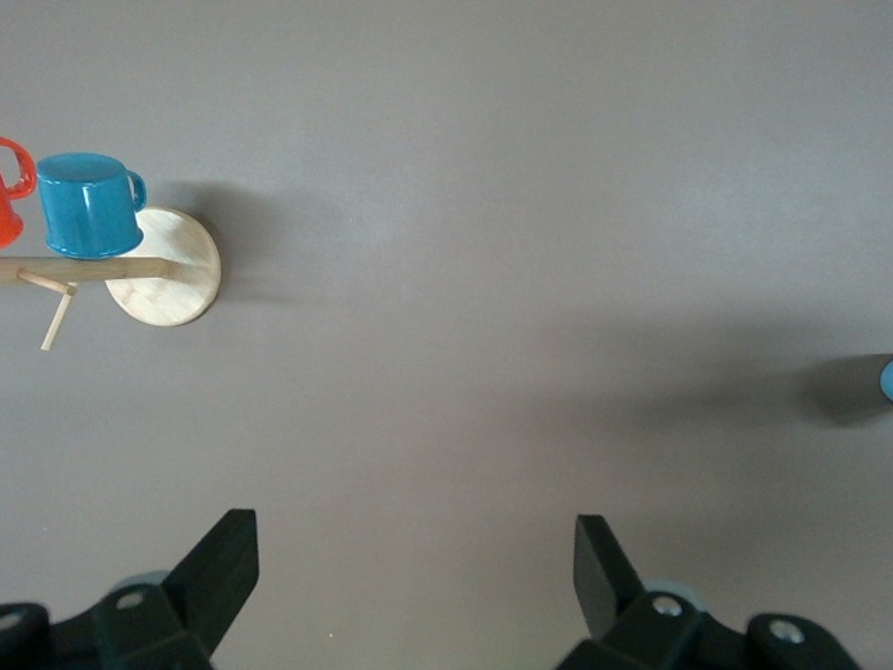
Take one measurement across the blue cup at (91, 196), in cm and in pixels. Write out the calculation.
Actual size ≈ 9.0 cm
Edges: (91, 154), (91, 258)
Size in pixels = 258 - 154 = 104 px
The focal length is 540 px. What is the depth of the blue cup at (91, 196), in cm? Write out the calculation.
Depth = focal length * actual size / size in pixels = 540 * 9.0 / 104 = 46.7 cm
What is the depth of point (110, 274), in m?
0.500
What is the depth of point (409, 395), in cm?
61.8
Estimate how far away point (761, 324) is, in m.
0.591
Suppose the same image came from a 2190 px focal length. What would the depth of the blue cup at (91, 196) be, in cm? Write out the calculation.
Depth = focal length * actual size / size in pixels = 2190 * 9.0 / 104 = 189.5 cm
